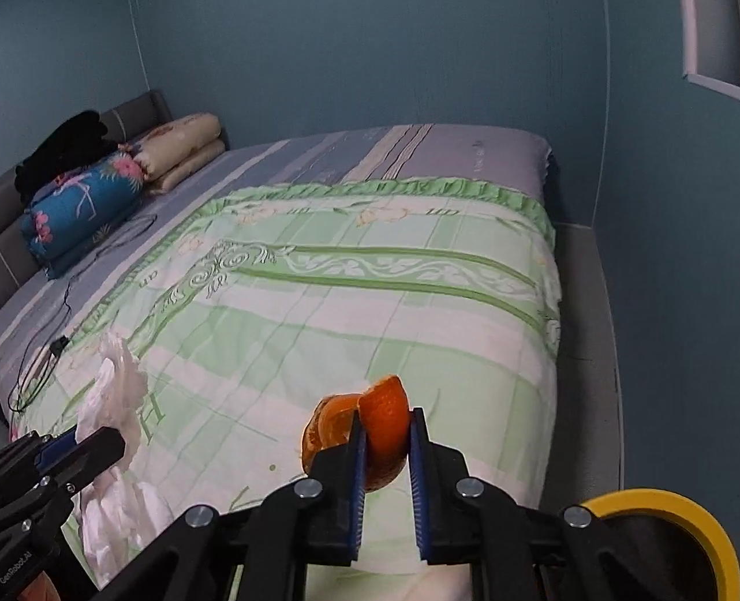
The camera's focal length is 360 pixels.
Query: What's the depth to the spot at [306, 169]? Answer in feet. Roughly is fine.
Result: 4
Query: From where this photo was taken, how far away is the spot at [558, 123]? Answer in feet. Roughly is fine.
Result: 4
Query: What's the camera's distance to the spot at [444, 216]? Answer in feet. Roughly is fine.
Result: 2
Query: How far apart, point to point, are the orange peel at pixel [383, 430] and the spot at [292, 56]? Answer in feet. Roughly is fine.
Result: 6
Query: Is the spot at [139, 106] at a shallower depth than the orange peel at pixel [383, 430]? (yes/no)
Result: No.
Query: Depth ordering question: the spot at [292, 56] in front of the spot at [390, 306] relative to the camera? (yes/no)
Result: No.
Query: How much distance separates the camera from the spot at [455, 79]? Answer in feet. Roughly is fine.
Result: 4
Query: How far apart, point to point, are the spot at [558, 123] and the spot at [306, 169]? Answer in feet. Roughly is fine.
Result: 4
